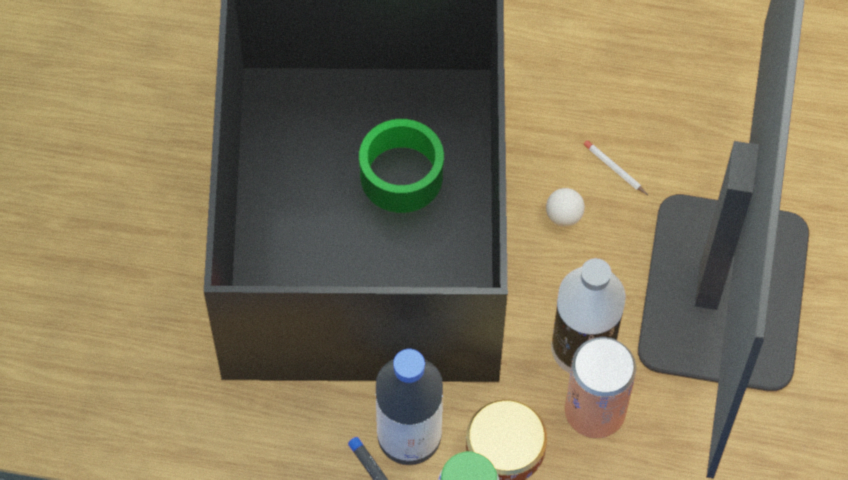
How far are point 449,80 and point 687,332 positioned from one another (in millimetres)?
413

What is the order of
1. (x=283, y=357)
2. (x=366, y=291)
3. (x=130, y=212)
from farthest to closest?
(x=130, y=212) > (x=283, y=357) > (x=366, y=291)

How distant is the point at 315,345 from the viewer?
7.164ft

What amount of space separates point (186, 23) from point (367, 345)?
51.6cm

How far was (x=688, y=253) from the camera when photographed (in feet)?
7.639

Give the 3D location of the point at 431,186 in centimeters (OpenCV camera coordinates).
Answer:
(0.8, -5.9, 233.2)

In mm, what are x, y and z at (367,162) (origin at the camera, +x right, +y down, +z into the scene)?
(-63, -86, 2332)

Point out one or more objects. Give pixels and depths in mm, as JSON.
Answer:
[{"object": "can", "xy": [600, 387], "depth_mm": 2133}]

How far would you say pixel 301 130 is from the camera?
2.406 metres

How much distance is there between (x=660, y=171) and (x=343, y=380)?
44.0cm

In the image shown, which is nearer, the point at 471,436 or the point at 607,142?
the point at 471,436

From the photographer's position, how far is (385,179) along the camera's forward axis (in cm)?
237.7

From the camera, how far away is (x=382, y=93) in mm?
2429

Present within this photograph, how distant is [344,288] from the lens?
6.803 feet

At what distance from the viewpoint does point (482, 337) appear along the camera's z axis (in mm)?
2163

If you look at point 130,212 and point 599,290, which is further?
point 130,212

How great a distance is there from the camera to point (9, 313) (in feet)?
7.552

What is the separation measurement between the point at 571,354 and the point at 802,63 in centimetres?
48.9
